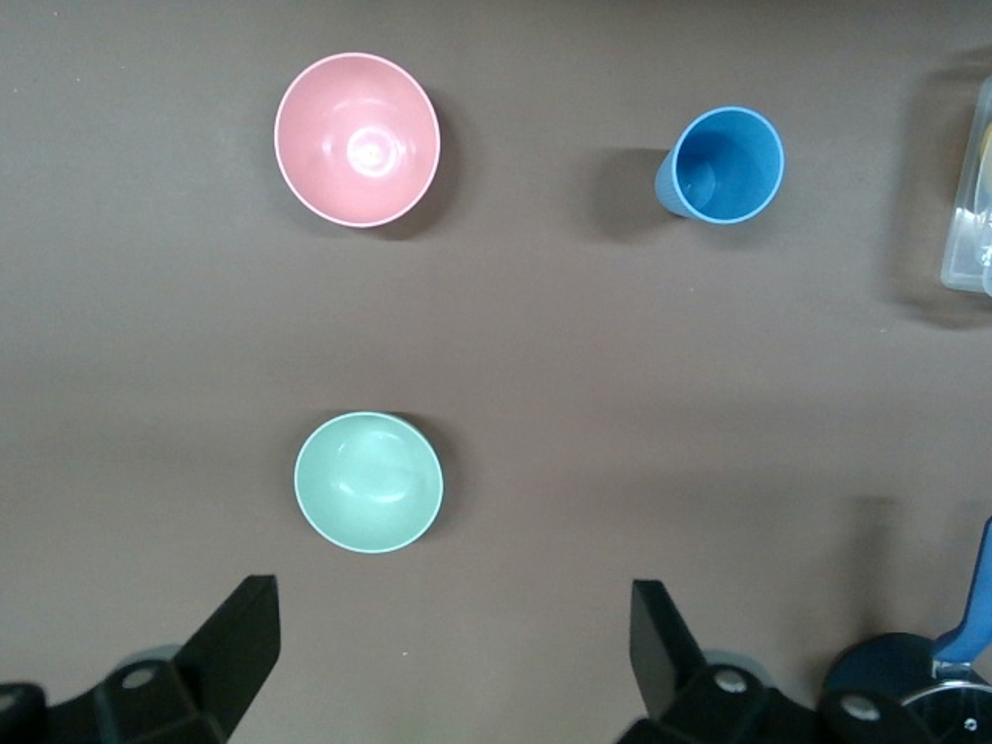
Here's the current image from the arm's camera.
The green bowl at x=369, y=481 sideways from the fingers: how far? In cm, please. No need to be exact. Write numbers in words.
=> left eleven centimetres
